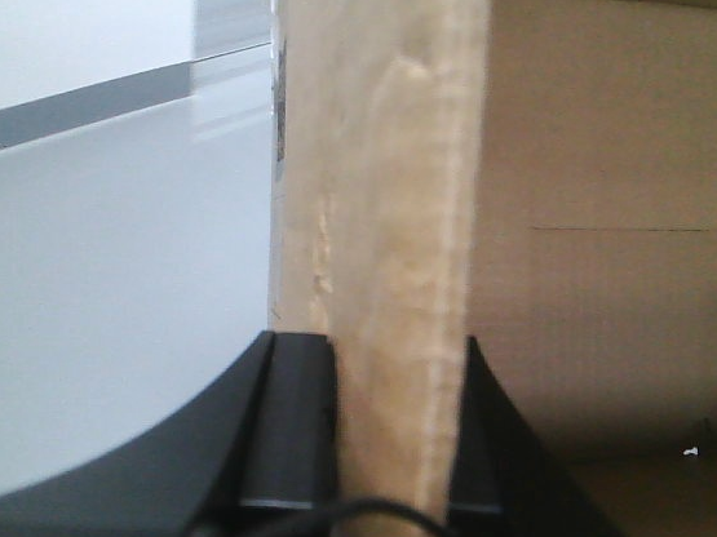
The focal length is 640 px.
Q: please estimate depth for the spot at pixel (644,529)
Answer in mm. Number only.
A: 296
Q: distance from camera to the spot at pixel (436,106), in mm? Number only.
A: 74
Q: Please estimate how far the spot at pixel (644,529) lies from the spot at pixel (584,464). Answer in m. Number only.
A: 0.063
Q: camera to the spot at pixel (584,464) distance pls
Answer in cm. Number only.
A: 35.7
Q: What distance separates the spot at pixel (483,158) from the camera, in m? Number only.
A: 0.340
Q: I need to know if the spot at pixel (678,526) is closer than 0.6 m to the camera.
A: Yes.
